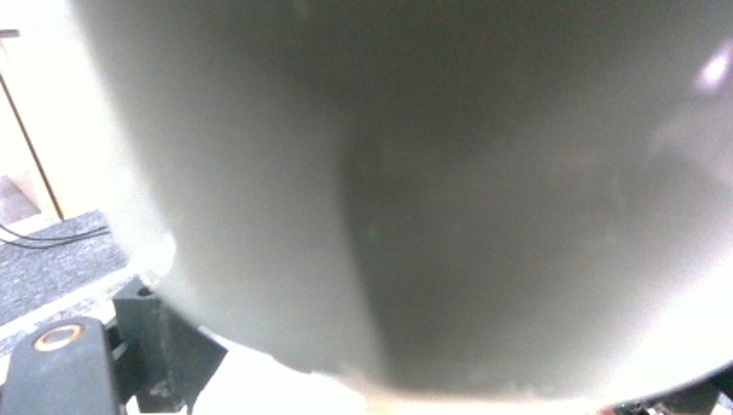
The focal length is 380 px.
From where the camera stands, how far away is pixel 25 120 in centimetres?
120.2

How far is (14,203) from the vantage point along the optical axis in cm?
146.6

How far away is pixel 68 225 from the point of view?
4.566ft

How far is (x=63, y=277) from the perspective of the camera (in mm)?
1197

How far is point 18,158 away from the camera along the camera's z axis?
49.04 inches

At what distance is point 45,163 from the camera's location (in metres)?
1.306

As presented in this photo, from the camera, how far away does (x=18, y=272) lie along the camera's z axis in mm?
1190

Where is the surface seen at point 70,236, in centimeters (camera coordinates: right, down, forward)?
(-107.9, 10.2, 135.3)

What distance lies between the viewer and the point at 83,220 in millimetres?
1428

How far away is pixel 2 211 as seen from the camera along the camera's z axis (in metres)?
1.417

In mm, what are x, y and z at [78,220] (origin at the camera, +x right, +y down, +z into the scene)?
(-1100, 48, 1421)
